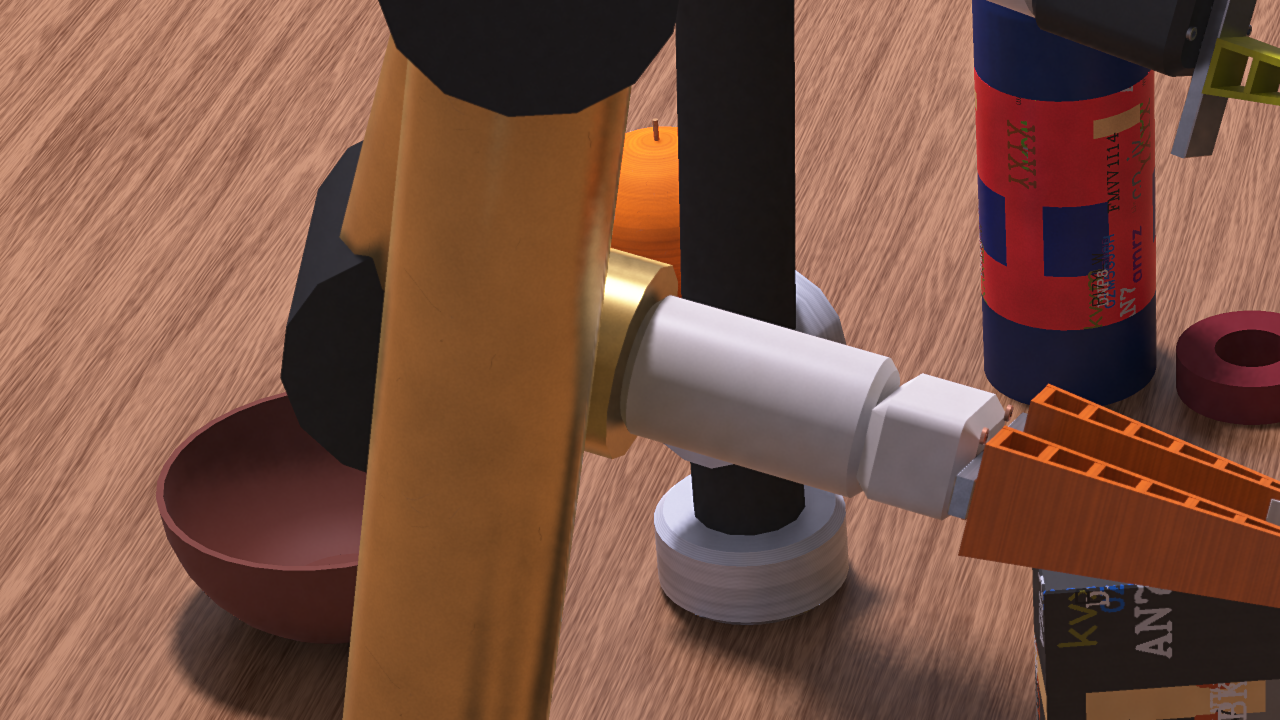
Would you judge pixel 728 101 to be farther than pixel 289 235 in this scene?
No

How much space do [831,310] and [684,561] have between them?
117mm

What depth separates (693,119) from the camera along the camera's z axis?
1.549 meters

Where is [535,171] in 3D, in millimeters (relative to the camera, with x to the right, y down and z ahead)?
(-28, -50, 1075)

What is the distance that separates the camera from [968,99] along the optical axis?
203.4 centimetres

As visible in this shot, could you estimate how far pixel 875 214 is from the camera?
6.357 ft

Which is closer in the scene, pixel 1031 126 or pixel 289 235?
pixel 1031 126

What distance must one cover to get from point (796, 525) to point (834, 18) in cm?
53.9

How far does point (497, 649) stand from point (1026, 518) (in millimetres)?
154

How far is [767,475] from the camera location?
1.629 metres

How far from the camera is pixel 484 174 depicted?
1076mm

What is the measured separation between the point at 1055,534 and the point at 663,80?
954 mm

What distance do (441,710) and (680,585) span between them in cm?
49.1

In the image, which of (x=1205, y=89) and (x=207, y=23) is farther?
(x=207, y=23)

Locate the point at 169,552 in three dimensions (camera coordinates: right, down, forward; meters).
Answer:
(-0.199, 0.081, 1.726)

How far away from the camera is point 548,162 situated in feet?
3.524

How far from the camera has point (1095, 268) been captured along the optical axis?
1.738 meters

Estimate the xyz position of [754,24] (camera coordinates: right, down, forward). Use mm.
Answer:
(43, -125, 1521)

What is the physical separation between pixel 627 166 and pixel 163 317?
235mm

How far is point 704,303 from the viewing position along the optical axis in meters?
1.591

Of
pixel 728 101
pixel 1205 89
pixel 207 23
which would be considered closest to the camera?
pixel 1205 89

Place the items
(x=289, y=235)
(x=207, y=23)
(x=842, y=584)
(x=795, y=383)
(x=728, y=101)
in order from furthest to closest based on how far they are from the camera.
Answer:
(x=207, y=23)
(x=289, y=235)
(x=842, y=584)
(x=728, y=101)
(x=795, y=383)

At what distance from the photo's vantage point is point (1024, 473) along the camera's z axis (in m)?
1.144
